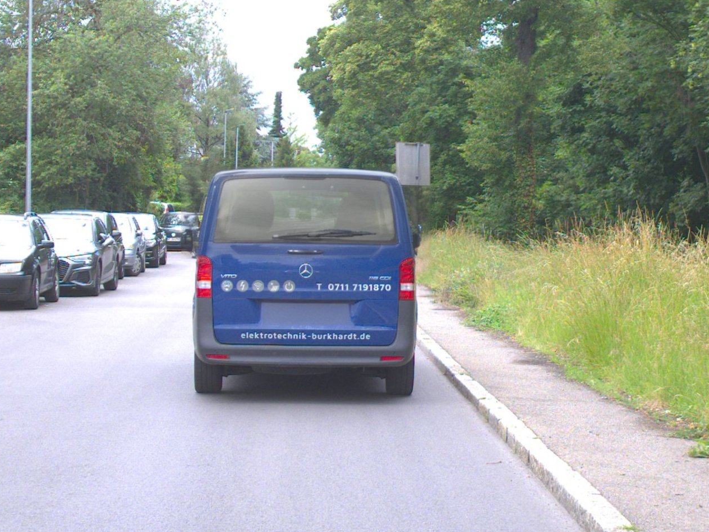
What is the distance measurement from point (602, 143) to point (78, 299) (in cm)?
2933

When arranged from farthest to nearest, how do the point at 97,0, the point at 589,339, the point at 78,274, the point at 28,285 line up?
the point at 97,0, the point at 78,274, the point at 28,285, the point at 589,339

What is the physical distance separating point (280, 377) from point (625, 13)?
37795 millimetres

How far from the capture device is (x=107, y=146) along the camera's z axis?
7058cm

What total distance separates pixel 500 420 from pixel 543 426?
107cm

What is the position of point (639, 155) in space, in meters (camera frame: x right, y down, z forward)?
(8.61, -3.32, 58.15)

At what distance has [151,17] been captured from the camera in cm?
6910

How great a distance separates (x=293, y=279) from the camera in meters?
15.0

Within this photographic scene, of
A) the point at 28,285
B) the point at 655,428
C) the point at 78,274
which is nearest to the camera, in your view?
the point at 655,428

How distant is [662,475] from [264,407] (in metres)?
5.07

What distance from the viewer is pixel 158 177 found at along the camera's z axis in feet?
249

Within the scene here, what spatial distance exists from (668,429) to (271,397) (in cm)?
403

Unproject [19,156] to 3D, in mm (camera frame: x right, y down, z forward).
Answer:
(-11889, -3859, 68247)

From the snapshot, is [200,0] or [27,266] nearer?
[27,266]

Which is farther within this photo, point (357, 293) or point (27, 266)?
point (27, 266)

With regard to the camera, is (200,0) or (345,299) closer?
(345,299)

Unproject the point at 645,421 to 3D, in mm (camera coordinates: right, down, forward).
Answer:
(2161, 1142, 14257)

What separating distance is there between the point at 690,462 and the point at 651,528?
2.83 metres

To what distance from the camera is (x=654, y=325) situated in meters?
19.1

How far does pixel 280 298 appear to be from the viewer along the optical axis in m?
15.0

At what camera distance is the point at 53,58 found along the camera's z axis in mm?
72429

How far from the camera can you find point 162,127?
71492mm

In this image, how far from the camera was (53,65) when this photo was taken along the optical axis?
70027 millimetres
